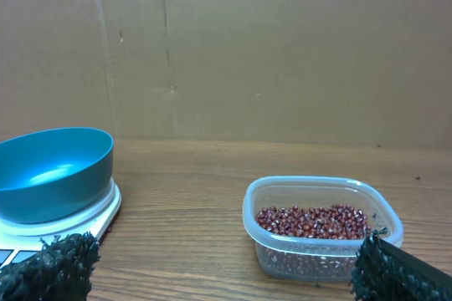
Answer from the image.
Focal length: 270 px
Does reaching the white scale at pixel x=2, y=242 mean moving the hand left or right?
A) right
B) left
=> B
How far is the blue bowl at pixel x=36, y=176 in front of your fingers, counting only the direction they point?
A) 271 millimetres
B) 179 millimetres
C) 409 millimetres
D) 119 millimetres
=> A
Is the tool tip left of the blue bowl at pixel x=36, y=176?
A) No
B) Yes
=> A
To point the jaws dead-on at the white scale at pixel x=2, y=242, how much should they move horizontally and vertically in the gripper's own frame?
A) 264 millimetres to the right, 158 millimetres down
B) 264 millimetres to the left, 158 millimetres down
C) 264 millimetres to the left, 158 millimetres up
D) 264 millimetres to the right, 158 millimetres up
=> B
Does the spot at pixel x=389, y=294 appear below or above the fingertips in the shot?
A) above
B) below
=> B
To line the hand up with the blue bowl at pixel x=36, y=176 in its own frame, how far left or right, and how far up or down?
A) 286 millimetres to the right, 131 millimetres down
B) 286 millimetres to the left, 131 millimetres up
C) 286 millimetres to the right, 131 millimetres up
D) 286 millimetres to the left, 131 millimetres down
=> D
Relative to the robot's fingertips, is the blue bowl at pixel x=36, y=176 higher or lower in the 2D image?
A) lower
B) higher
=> B
